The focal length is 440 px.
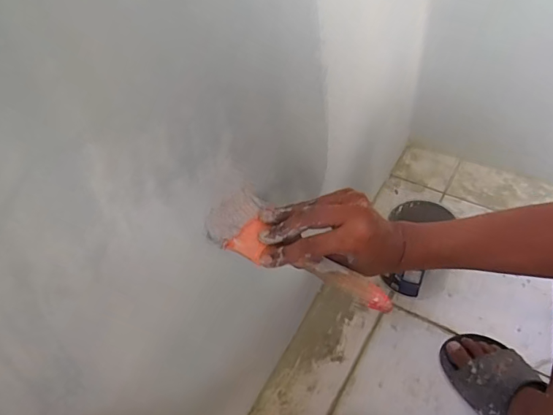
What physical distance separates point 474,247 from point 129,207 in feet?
1.03

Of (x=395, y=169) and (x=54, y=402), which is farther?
(x=395, y=169)

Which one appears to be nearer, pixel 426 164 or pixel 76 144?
pixel 76 144

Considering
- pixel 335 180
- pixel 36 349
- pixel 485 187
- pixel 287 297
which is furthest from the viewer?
pixel 335 180

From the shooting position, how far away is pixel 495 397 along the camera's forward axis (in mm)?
618

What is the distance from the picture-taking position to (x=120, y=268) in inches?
13.02

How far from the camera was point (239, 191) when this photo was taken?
437 millimetres

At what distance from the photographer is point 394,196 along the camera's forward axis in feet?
3.10

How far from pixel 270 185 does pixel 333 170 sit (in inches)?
22.89

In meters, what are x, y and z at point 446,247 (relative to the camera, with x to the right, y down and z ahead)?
(0.165, 0.039, 0.430)

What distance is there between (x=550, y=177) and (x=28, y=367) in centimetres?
96.9

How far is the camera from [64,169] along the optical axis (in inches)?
10.20

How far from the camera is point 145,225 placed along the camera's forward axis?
0.34 meters

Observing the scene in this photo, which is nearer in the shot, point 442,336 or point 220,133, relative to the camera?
point 220,133

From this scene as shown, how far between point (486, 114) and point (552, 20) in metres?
0.21

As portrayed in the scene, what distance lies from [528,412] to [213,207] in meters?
0.49

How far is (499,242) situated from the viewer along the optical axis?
0.42 meters

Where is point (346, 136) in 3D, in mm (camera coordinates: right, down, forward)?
(157, -159, 991)

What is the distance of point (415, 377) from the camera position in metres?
0.70

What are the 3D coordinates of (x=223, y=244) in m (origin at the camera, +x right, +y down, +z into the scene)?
(-0.050, 0.035, 0.416)

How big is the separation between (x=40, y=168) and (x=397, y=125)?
2.756ft

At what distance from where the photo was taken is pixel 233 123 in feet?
1.33

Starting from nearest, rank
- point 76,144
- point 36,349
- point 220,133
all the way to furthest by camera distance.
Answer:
point 76,144 < point 36,349 < point 220,133
